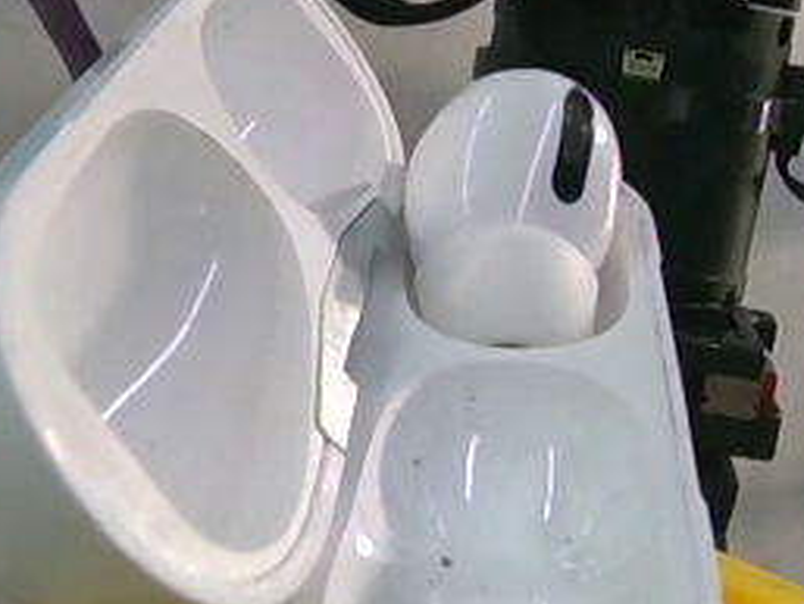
Is the white earbud nearer the camera than the charging case, or is it the reverse?
Answer: the charging case
How far from the white earbud at (511, 192) is the charging case at (176, 408) in cm? A rough figure will do.
Answer: ~3 centimeters
